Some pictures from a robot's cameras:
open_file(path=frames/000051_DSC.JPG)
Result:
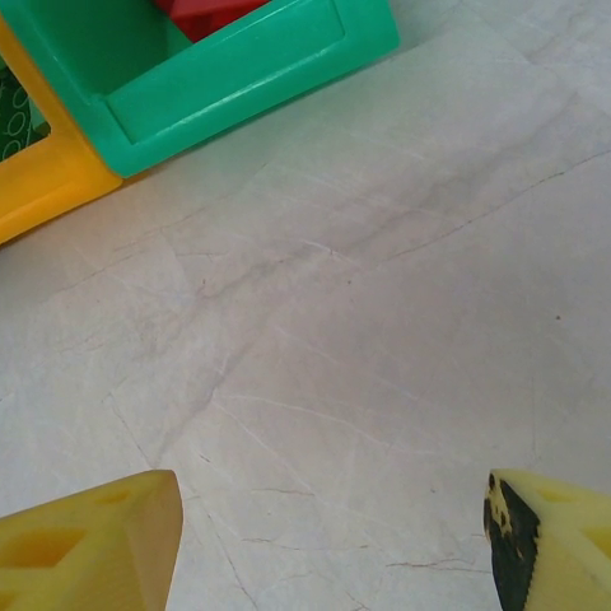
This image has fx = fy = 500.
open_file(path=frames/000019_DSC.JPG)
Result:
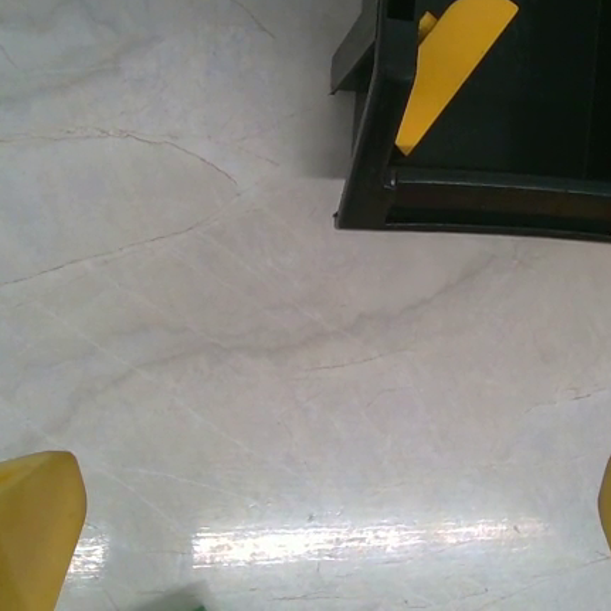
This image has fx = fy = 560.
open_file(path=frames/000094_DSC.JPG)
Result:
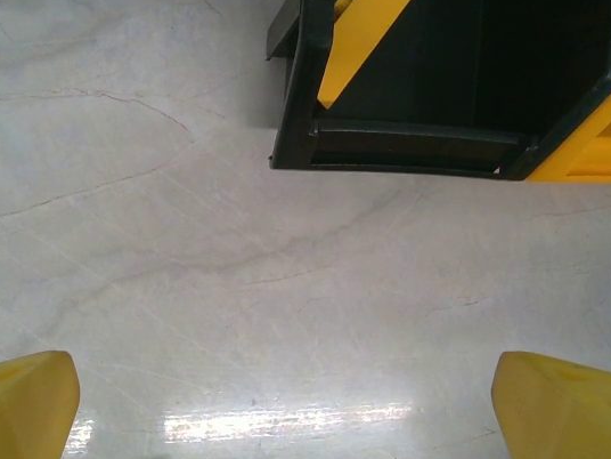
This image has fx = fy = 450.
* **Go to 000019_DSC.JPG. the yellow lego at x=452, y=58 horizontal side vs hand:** right
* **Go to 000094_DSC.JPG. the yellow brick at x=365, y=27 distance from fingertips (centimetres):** 14.5
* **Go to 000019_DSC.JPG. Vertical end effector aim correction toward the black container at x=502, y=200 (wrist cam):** up
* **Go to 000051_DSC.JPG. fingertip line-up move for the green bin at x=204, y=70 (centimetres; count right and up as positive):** -4.2, 7.0
